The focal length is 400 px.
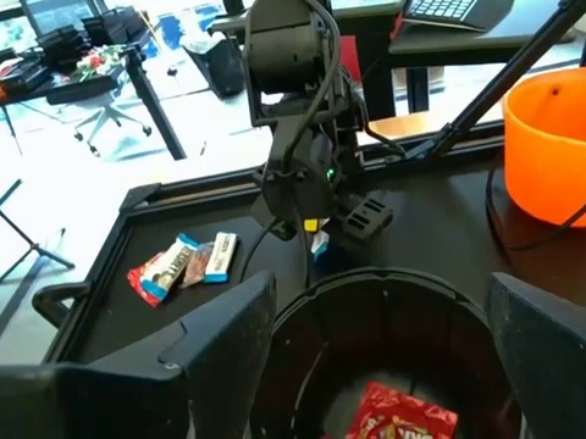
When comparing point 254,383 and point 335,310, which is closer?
point 254,383

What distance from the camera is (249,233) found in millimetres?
582

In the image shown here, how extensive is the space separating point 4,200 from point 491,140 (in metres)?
3.002

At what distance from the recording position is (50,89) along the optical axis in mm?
1720

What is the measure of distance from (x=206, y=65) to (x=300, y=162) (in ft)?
9.498

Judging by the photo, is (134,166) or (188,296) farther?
(134,166)

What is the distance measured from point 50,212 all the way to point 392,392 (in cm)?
261.6

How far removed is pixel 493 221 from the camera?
0.475 metres

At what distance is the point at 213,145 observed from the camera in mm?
2583

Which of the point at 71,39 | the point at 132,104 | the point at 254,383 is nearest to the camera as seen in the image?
the point at 254,383

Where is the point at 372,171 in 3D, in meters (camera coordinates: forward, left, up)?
(0.597, -0.123, 0.074)

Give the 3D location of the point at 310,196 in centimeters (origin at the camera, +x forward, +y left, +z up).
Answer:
(33.7, -1.6, 1.9)

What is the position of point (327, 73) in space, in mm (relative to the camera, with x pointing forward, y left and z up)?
(327, -29, 121)

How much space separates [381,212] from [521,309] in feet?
1.149

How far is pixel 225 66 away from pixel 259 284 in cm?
314.6

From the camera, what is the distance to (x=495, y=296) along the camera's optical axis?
9.3cm

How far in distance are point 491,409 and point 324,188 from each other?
0.211m

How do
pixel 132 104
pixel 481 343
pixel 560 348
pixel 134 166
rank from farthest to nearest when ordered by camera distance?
1. pixel 132 104
2. pixel 134 166
3. pixel 481 343
4. pixel 560 348

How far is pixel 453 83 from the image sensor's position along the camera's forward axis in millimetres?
2518

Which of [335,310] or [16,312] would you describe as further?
[16,312]

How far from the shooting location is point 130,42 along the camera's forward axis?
1938mm

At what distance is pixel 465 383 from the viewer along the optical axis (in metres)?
0.312

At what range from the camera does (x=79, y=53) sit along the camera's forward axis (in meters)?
1.830
